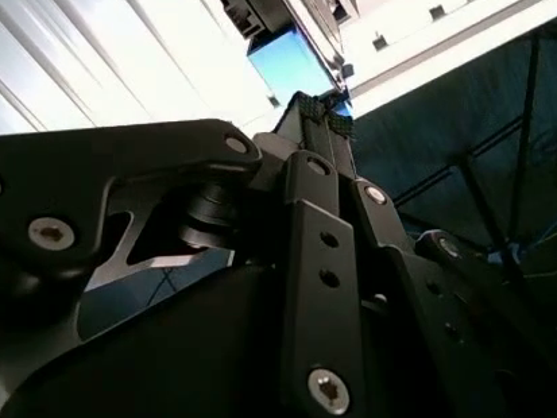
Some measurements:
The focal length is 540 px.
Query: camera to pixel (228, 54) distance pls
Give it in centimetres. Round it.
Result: 35
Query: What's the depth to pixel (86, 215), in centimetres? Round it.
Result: 8
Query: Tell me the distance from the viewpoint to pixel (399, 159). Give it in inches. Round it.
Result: 53
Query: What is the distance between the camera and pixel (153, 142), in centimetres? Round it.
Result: 10
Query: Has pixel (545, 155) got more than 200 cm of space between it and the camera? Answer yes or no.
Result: No
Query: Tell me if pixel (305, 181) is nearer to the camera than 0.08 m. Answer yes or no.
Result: No
